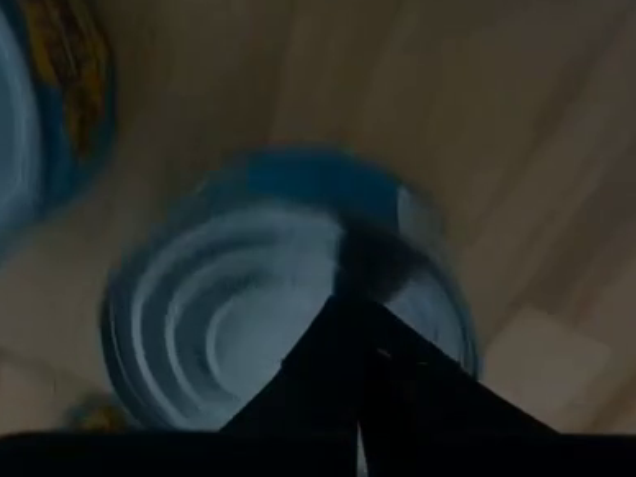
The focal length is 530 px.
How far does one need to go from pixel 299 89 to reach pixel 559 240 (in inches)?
3.83

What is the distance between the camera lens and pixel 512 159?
0.16 metres

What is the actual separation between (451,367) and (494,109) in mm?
105

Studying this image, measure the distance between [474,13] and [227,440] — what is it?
14.2cm

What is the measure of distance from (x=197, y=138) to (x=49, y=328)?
0.11 meters

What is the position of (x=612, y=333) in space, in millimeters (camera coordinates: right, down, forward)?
(104, 34, 187)

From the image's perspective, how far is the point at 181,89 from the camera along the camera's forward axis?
16.6cm

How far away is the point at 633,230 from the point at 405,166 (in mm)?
76

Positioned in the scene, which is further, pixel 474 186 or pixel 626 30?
pixel 474 186

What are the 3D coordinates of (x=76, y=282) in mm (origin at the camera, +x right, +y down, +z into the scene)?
(-95, 17, 207)

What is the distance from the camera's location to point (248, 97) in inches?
6.49

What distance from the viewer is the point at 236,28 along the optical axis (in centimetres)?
15.5

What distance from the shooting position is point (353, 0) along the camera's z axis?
5.84 inches

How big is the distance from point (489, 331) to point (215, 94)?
0.414 ft

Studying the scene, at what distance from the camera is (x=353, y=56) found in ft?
0.51

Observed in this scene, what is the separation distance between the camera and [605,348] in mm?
190

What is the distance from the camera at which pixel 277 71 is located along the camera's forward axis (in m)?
0.16

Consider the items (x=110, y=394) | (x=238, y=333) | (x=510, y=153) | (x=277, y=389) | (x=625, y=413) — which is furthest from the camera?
(x=110, y=394)

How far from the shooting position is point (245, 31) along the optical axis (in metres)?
0.16

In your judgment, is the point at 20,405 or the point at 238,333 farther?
the point at 20,405

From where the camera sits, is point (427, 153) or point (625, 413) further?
point (625, 413)

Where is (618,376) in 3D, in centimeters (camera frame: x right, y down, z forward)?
(11.1, 5.1, 19.5)

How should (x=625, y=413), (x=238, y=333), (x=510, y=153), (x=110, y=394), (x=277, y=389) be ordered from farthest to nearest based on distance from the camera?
(x=110, y=394) → (x=625, y=413) → (x=510, y=153) → (x=238, y=333) → (x=277, y=389)
